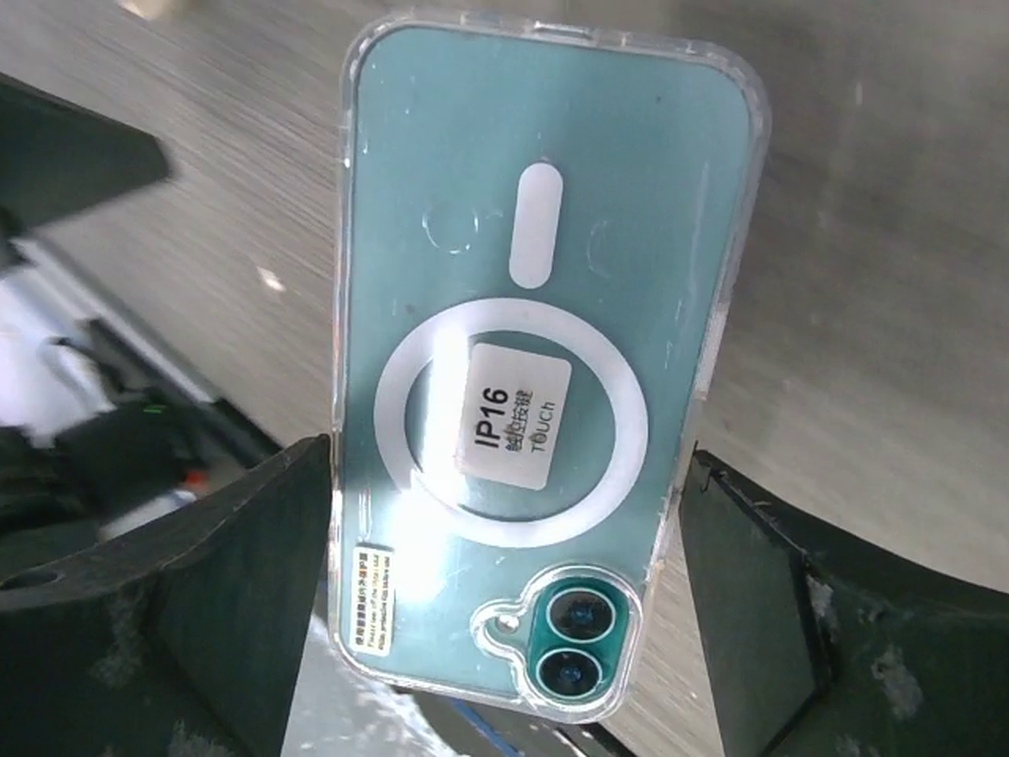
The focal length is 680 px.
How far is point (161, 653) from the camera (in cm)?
7.5
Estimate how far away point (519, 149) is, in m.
0.12
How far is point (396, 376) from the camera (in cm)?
13.6
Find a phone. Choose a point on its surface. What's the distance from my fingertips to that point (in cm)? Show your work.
Where the fingertips would meet: at (505, 458), depth ≈ 14.9 cm
Phone: at (555, 145), depth ≈ 11.8 cm
Forward = object depth − fingertip depth = 11.8 − 14.9 = -3.1 cm
Right of the fingertips ≈ 0.9 cm
Down from the fingertips ≈ -5.8 cm
Total distance = √(forward² + right² + down²) = √((-3.1)² + 0.9² + (-5.8)²) = 6.6 cm
